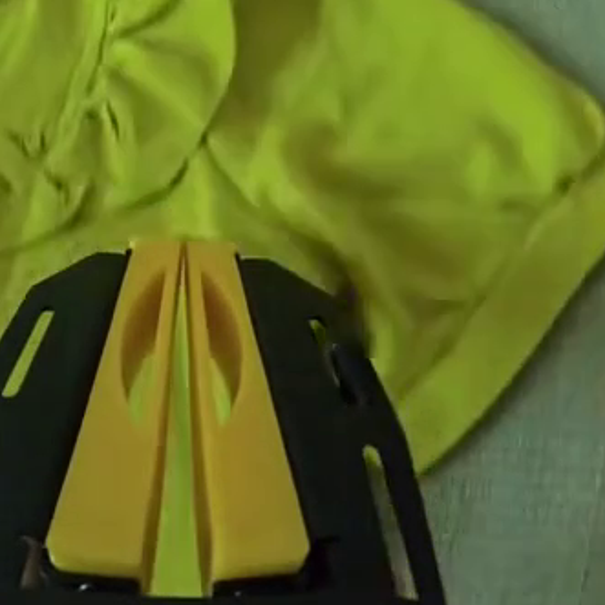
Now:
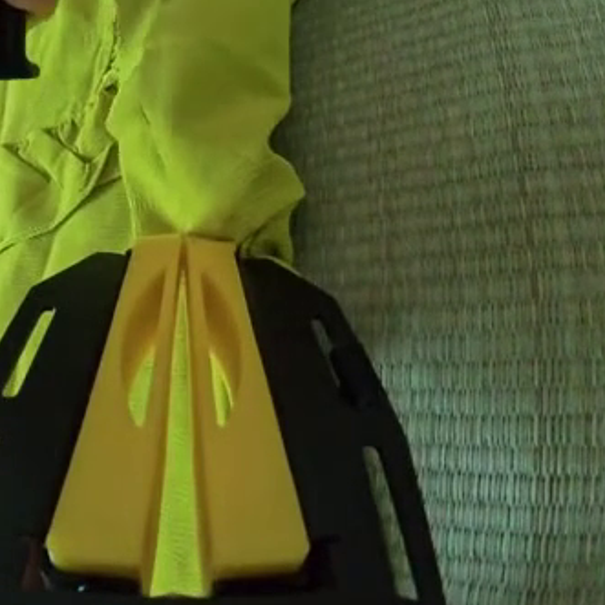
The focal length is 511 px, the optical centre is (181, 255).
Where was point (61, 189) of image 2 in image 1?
[27, 207]
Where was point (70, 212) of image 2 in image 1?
[39, 237]
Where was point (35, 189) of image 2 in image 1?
out of view
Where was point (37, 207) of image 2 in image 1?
out of view
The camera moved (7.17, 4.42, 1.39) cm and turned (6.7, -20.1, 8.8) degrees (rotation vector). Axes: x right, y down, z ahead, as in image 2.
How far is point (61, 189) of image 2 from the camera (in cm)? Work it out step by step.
Match in image 1: (27, 207)
Lens distortion: small
With the camera's turn undone = (27, 207) rotated by (-6.7, 20.1, -8.8) degrees = (210, 278)
Parallax in x = 210 - 61 = 149 px
Pixels from centre = 210 - 181 = 29 px
Depth = (focal length * move right - pixels from centre * move ahead) / parallax = (511 * 7.17 - 29 * 1.39) / 149 = (3663.87 - 40.31) / 149 = 3623.56 / 149 = 24.3 cm
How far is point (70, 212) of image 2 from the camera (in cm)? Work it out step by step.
Match in image 1: (39, 237)
Lens distortion: small
With the camera's turn undone = (39, 237) rotated by (-6.7, 20.1, -8.8) degrees = (225, 305)
Parallax in x = 225 - 70 = 155 px
Pixels from centre = 225 - 181 = 44 px
Depth = (focal length * move right - pixels from centre * move ahead) / parallax = (511 * 7.17 - 44 * 1.39) / 155 = (3663.87 - 61.16) / 155 = 3602.71 / 155 = 23.2 cm
